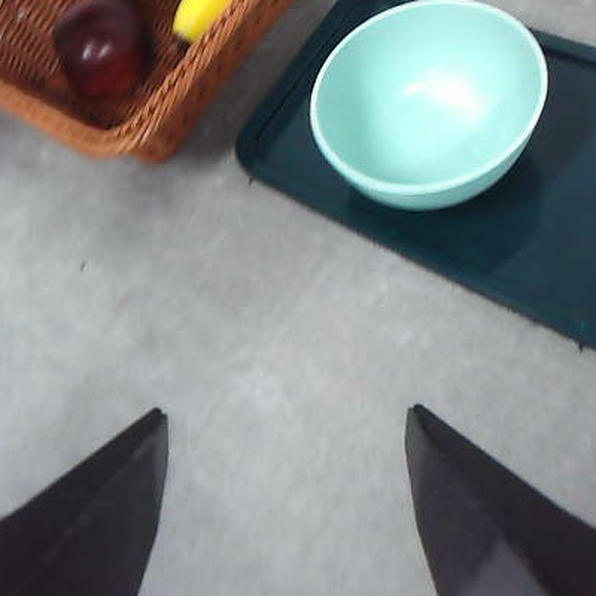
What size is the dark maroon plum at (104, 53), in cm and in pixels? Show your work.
Actual span ≈ 6.5 cm
Edge pixels: (86, 1), (120, 96)
Span in pixels = √((120 - 86)² + (96 - 1)²) = 101 px
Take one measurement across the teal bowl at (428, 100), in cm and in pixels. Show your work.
Actual span ≈ 12.0 cm
Edge pixels: (349, 182), (512, 18)
Span in pixels = √((512 - 349)² + (182 - 18)²) = 231 px
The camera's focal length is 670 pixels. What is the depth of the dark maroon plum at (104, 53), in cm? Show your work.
Distance = focal length × actual span / span in pixels = 670 × 6.5 / 101 = 43.1 cm
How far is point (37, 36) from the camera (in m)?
0.503
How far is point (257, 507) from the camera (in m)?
0.344
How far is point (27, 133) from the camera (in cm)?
50.5
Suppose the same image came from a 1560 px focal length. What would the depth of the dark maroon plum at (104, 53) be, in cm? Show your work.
Distance = focal length × actual span / span in pixels = 1560 × 6.5 / 101 = 100.4 cm
